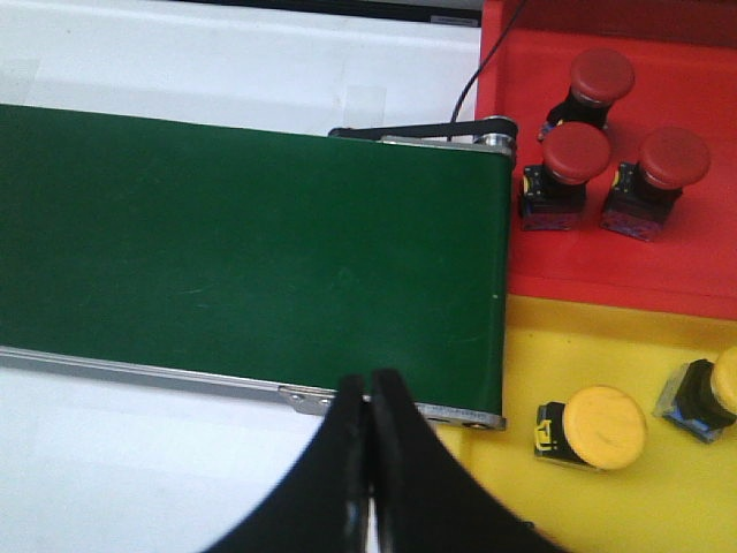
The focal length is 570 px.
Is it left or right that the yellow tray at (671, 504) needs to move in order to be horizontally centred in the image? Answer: left
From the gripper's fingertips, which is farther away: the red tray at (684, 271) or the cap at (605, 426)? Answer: the red tray
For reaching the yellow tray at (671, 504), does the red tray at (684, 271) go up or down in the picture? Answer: down
